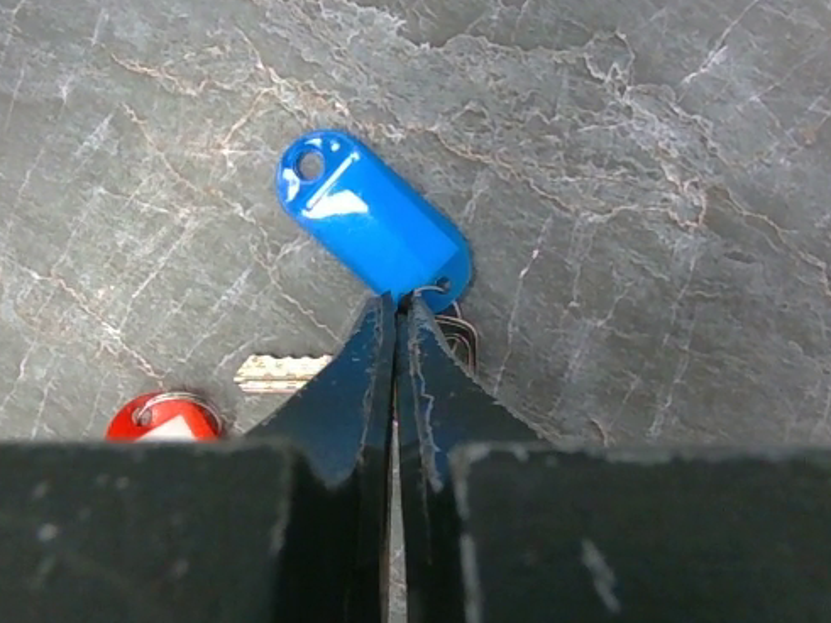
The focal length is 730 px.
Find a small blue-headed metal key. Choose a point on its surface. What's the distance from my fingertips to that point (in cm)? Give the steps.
Where the fingertips would meet: at (396, 311), depth ≈ 15.0 cm
Small blue-headed metal key: at (346, 197), depth ≈ 15.0 cm
Forward = object depth - fingertip depth = 15.0 - 15.0 = 0.0 cm
Right of the fingertips ≈ -1.0 cm
Down from the fingertips ≈ -2.3 cm
Distance = √(forward² + right² + down²) = √(0.0² + (-1.0)² + (-2.3)²) = 2.5 cm
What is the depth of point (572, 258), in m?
0.158
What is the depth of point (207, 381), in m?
0.162
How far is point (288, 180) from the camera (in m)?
0.159
